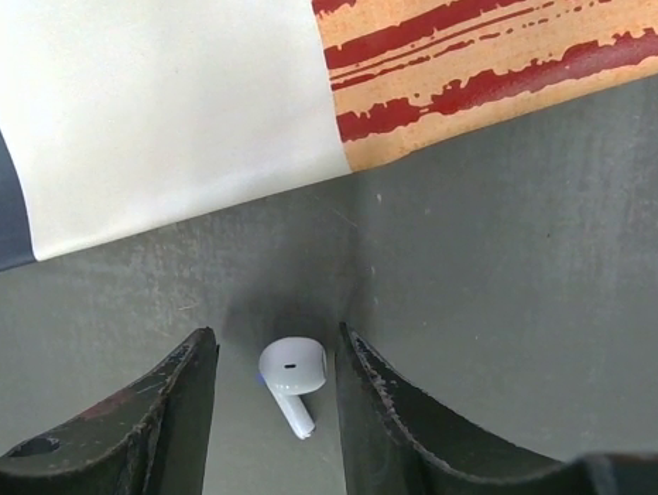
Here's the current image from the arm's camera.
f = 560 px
**What distance separates the white stemmed earbud near column 294, row 376 from the camera? Answer in mm. Answer in JSON.**
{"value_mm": 144}

**Check which of the point at column 124, row 101 and the point at column 605, row 3 is farther from the camera. Answer in JSON.**
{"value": "point at column 124, row 101"}

**Where along the depth axis is the point at column 525, row 246, counting from the camera? Answer in mm. Answer in JSON.**
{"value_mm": 139}

**Which of the point at column 357, row 451 or the point at column 160, row 205 is the shorter distance from the camera? Answer in JSON.**
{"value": "point at column 357, row 451"}

